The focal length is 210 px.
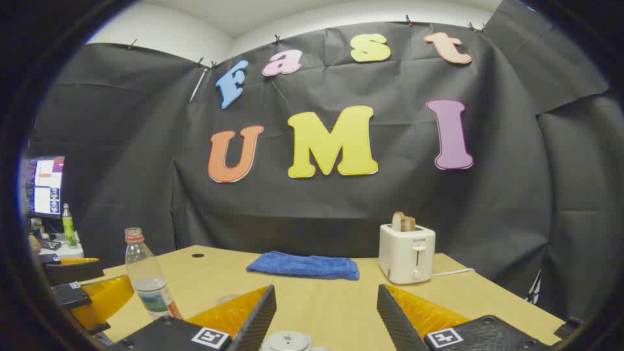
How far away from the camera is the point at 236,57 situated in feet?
3.772

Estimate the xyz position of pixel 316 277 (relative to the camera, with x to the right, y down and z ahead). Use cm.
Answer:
(0.8, 34.4, 54.6)

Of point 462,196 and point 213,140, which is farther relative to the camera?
point 213,140

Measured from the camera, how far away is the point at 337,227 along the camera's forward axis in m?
0.731

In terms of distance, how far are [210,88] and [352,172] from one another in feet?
3.669

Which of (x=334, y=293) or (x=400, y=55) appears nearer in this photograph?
(x=334, y=293)

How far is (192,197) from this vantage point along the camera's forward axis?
958 millimetres

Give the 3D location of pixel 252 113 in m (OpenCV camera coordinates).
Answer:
(-0.298, -0.354, 0.969)

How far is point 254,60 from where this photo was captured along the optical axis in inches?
42.36

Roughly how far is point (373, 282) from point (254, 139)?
808mm

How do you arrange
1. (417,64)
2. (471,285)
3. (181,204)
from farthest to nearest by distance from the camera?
(181,204)
(417,64)
(471,285)

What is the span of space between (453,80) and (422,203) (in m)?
0.612

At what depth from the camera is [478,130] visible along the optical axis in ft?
1.872

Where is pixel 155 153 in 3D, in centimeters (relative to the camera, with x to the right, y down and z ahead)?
(-85.8, -16.3, 88.8)

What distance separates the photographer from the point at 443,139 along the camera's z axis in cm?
61.7

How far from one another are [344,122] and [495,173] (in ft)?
2.064

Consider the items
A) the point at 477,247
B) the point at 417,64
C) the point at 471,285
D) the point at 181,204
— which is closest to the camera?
the point at 471,285

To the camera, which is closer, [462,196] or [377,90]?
[462,196]

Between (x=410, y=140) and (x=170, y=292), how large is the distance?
0.922 m

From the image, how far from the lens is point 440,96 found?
2.108 feet

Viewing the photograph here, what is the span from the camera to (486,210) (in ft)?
1.782

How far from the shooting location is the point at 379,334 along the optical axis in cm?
24.2

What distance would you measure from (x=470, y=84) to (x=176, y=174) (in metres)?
1.516
